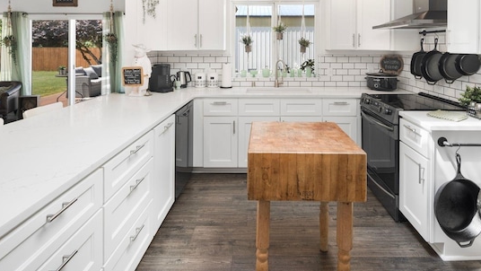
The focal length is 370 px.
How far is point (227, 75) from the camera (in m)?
4.762
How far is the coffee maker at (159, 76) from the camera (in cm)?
440.6
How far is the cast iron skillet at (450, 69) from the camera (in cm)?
340.8
